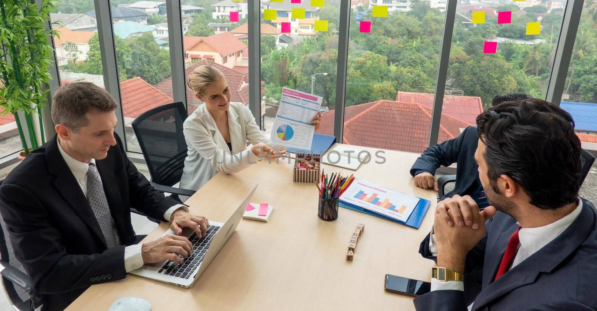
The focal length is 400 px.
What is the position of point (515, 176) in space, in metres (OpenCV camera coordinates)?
(0.55, 0.05, 1.01)

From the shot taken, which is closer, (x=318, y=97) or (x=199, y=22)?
(x=318, y=97)

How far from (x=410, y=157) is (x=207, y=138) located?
4.11 feet

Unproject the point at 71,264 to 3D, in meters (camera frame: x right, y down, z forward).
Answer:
(-0.75, 0.36, 1.33)

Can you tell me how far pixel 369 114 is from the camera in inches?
141

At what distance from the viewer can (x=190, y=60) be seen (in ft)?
13.0

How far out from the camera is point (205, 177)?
2.38 m

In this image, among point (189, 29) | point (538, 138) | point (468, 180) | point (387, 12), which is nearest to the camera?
point (538, 138)

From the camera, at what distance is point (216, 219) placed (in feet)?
5.66

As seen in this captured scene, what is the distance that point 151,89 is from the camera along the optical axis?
4148 millimetres

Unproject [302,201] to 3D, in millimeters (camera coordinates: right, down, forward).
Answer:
(19, 220, 1927)

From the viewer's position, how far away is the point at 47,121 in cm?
420

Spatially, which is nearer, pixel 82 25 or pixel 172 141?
pixel 172 141

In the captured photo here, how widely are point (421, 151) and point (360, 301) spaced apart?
8.26ft

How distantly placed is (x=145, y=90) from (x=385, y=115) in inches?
96.7

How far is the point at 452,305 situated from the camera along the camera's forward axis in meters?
1.15

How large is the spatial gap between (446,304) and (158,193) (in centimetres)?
136

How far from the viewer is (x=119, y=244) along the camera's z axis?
180 centimetres

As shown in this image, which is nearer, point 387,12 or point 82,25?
point 387,12

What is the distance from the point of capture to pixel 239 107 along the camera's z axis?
2633 mm

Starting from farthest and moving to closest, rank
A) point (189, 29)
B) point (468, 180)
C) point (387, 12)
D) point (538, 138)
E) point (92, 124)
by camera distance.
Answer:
point (189, 29)
point (387, 12)
point (468, 180)
point (92, 124)
point (538, 138)

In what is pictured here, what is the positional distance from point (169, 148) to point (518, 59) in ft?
8.78

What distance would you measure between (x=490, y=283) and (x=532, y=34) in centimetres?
256
